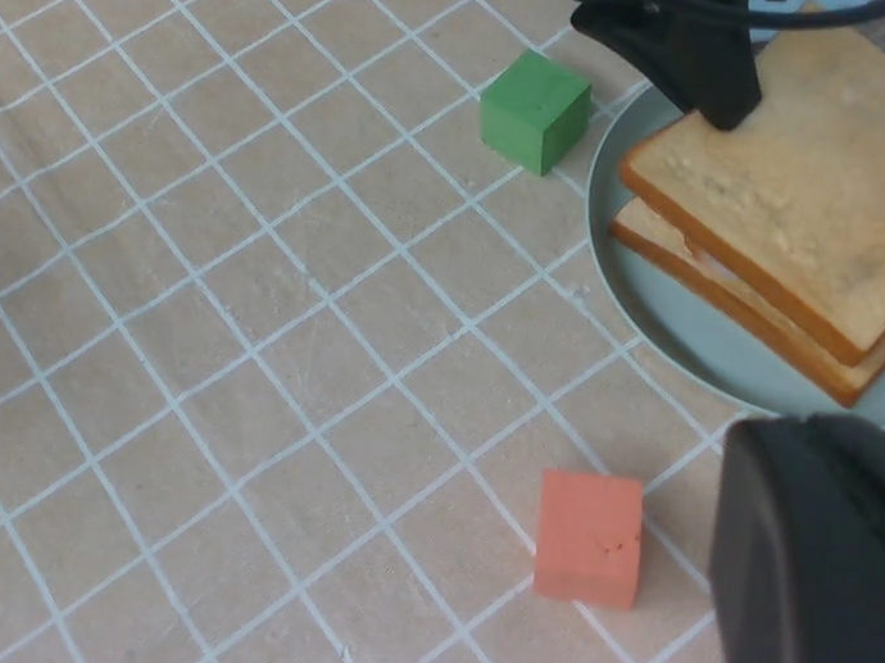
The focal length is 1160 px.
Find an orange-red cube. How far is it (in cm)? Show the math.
Pixel: (589, 534)
Opposite edges: (583, 602), (595, 474)
Size in pixels = sqrt((595 - 583)^2 + (602 - 474)^2) = 129 px
Real size ≈ 4.5 cm
Depth = focal length * real size / size in pixels = 1160 * 4.5 / 129 = 40.5 cm
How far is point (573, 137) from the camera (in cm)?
52.3
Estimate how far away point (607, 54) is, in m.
0.556
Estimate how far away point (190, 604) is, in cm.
43.8
